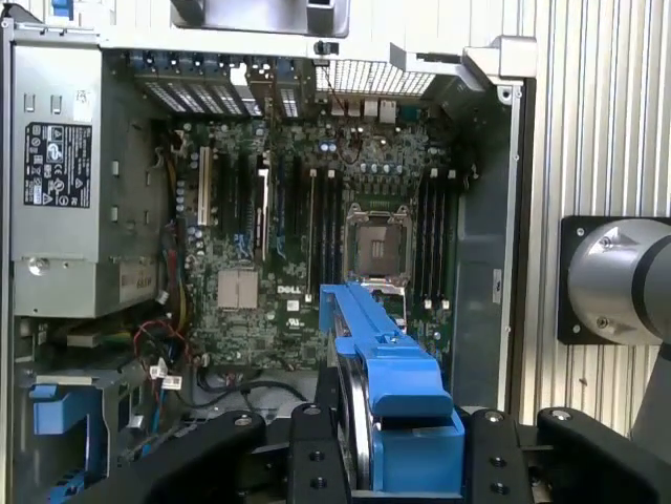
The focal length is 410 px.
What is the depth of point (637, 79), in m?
0.50
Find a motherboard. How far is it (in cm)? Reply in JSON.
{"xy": [289, 209], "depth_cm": 46.5}
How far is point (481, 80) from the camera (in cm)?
33.3
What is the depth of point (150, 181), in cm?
40.9
